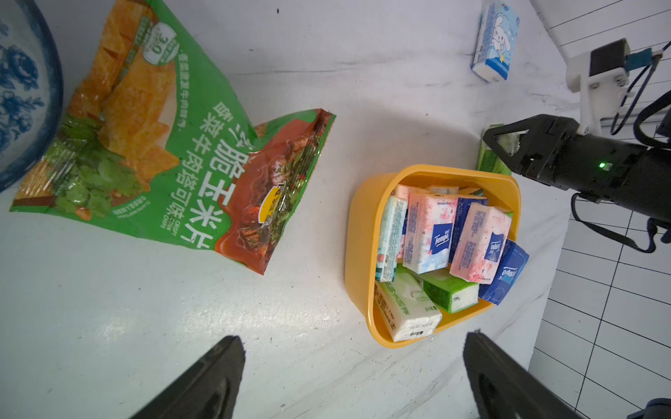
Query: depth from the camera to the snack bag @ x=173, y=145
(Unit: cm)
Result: ~12.4 cm
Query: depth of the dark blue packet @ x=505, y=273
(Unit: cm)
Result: ~27.7 cm
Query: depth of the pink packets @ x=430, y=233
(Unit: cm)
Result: ~23.1 cm
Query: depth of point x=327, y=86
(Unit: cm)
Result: ~21.6 cm
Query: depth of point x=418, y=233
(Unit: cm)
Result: ~23.7 cm
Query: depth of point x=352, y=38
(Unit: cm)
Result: ~22.0 cm
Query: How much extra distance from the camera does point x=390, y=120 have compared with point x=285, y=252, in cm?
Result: ~3.9 cm
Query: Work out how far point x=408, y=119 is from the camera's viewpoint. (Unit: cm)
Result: ~27.2 cm
